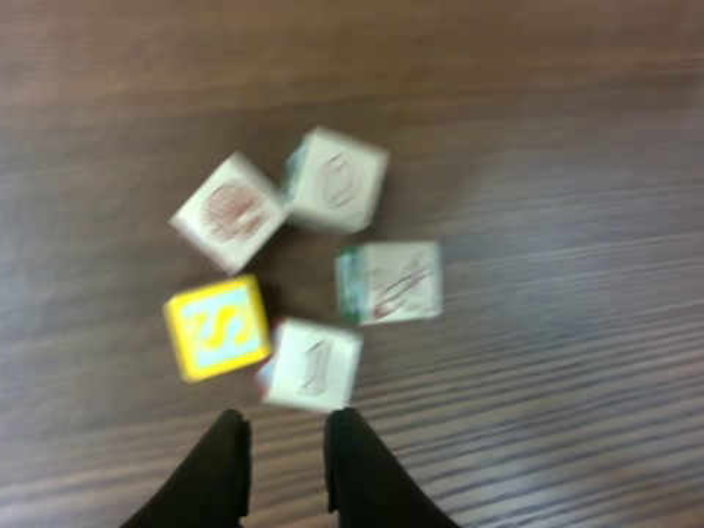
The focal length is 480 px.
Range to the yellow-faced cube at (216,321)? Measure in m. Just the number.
0.163
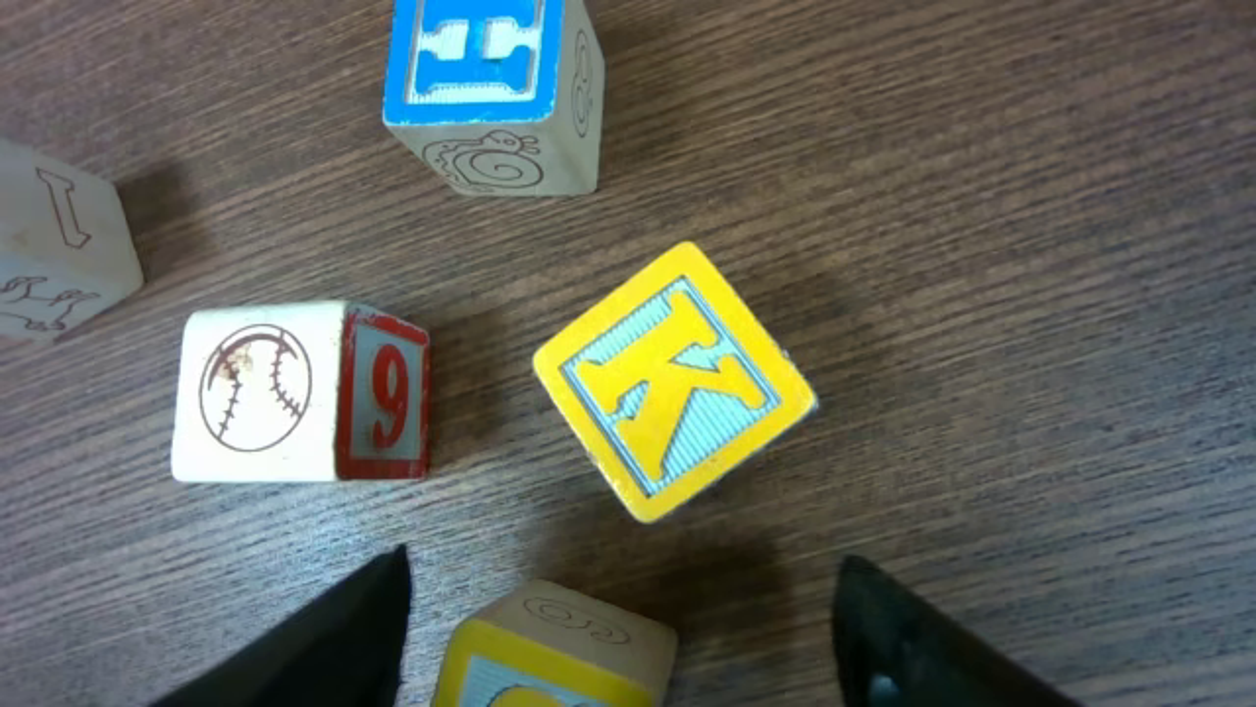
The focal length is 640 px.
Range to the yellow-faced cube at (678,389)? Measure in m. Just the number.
0.089
